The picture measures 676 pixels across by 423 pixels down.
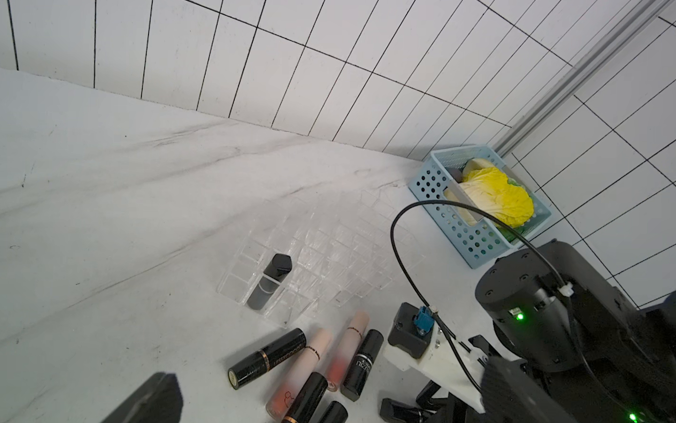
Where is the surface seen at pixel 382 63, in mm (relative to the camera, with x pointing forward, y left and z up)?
(543, -73, 235)

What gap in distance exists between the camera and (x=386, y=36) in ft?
1.673

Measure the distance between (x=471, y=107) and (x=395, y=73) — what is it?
8.95 inches

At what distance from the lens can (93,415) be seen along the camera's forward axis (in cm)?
22.1

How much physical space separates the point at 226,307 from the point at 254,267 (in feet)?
0.178

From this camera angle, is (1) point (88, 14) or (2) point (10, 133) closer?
(2) point (10, 133)

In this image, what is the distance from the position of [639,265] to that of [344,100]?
24.29 inches

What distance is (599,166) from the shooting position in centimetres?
69.8

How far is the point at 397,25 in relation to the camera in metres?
0.504

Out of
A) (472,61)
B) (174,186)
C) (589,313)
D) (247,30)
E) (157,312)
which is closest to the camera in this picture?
(589,313)

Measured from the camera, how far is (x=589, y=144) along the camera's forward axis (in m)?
0.711

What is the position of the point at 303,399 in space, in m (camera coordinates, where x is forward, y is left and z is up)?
(0.290, 0.032, -0.157)

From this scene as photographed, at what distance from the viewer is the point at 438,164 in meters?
0.578

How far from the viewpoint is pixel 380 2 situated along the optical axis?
0.465m

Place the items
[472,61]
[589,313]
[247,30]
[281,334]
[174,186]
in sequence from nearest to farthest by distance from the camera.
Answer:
[589,313] → [281,334] → [174,186] → [247,30] → [472,61]

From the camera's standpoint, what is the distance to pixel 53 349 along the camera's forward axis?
22.8cm

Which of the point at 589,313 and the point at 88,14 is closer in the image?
the point at 589,313

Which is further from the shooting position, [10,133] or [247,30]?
[247,30]

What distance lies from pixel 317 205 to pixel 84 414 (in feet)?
1.095

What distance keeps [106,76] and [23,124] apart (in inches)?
4.98

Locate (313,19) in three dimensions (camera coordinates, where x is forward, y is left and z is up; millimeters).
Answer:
(448, 37, 257)

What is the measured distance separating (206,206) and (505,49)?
1.945ft

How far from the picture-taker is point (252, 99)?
50.5 cm
